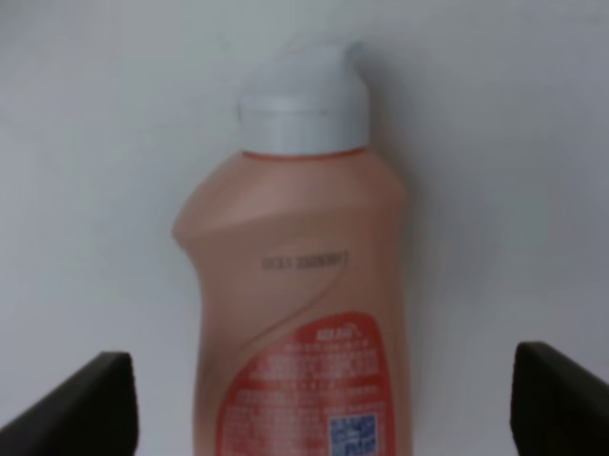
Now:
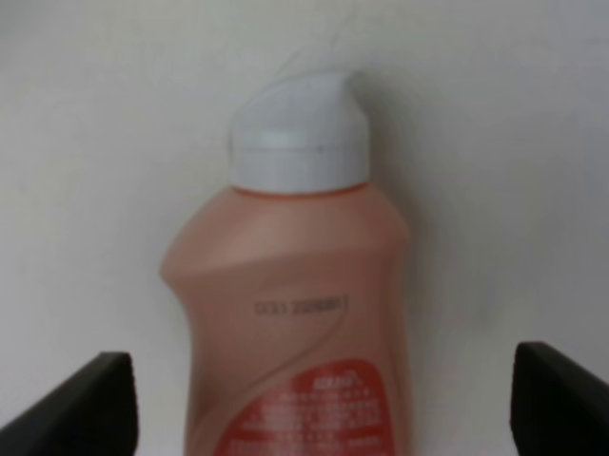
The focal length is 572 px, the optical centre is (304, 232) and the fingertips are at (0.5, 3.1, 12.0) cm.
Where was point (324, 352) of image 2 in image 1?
[326, 305]
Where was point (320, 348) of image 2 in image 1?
[322, 300]
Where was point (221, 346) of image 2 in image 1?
[229, 300]
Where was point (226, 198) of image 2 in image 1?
[236, 161]
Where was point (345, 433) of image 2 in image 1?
[346, 381]
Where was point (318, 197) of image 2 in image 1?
[320, 159]
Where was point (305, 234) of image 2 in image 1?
[308, 193]
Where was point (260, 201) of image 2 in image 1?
[266, 163]
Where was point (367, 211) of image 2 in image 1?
[366, 173]
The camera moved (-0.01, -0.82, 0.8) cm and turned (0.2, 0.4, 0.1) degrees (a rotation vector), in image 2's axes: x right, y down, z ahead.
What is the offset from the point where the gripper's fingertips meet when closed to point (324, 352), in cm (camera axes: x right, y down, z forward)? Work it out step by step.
In image 1: (326, 305)
Lens distortion: small
Corrected for the turn = (326, 305) rotated by (-0.2, -0.4, -0.1) degrees = (322, 307)
Shift in y = 307 - 352 = -45 px
Pixels from centre = 307 - 232 = 75 px
Depth = (focal length × move down - pixels from centre × move ahead) / shift = (572 × (-0.82) - 75 × 0.8) / (-45) = (-469.04 - 60) / (-45) = -529.04 / (-45) = 11.8 cm
Right of the camera = (x - centre x) × depth / focal length = (324 - 304) × 11.8 / 572 = 0.4 cm
Down from the camera = (y - centre y) × depth / focal length = (352 - 232) × 11.8 / 572 = 2.5 cm
From the fingertips = (right, down, depth) - fingertips = (0.4, 2.5, 11.8) - (0.5, 3.1, 12.0) = (-0.1, -0.6, -0.2) cm
Between the fingers? yes
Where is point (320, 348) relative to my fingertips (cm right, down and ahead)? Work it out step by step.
In image 1: (322, 300)
Lens distortion: small
Corrected for the turn = (322, 300) rotated by (-0.2, -0.4, -0.1) degrees = (318, 302)
Shift in y = 302 - 348 = -46 px
Pixels from centre = 302 - 232 = 70 px
Depth = (focal length × move down - pixels from centre × move ahead) / shift = (572 × (-0.82) - 70 × 0.8) / (-46) = (-469.04 - 56) / (-46) = -525.04 / (-46) = 11.4 cm
Right of the camera = (x - centre x) × depth / focal length = (320 - 304) × 11.4 / 572 = 0.3 cm
Down from the camera = (y - centre y) × depth / focal length = (348 - 232) × 11.4 / 572 = 2.3 cm
From the fingertips = (right, down, depth) - fingertips = (0.3, 2.3, 11.4) - (0.5, 3.1, 12.0) = (-0.2, -0.8, -0.6) cm
Between the fingers? yes
